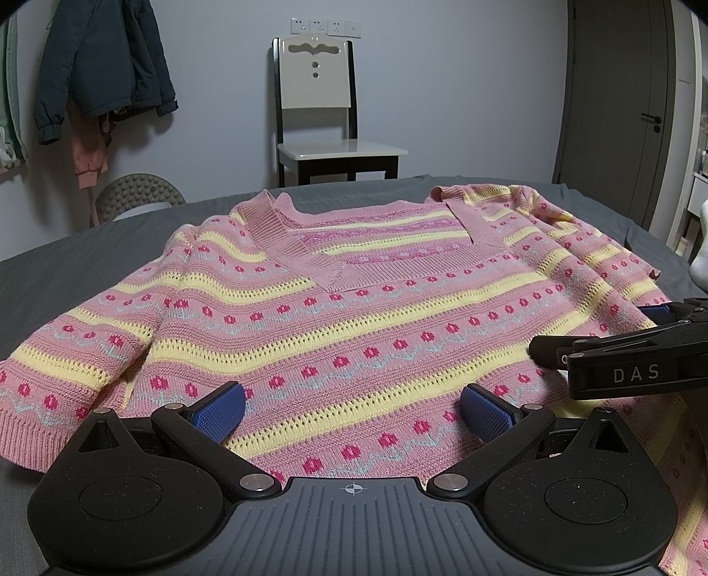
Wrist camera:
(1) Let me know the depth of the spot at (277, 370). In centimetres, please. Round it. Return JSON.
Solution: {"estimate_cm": 15}
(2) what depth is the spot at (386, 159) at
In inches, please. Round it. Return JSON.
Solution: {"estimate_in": 44}
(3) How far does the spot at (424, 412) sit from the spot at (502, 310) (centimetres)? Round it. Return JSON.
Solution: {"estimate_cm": 10}
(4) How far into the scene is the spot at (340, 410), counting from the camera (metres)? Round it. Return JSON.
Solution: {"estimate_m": 0.14}
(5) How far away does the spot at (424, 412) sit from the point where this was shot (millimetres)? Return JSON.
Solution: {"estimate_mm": 136}
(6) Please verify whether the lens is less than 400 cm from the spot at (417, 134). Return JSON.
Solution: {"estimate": true}
